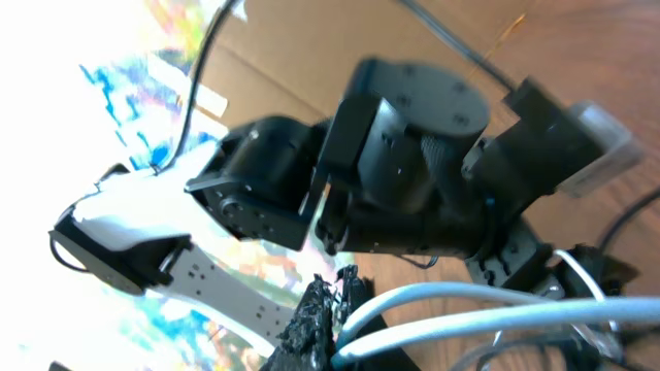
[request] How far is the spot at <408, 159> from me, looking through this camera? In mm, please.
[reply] 156
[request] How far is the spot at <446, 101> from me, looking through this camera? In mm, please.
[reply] 160
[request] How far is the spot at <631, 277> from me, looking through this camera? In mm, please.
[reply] 222
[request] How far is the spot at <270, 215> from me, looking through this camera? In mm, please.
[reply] 197
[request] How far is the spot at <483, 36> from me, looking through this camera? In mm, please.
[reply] 789
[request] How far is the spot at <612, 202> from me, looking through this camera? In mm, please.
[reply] 353
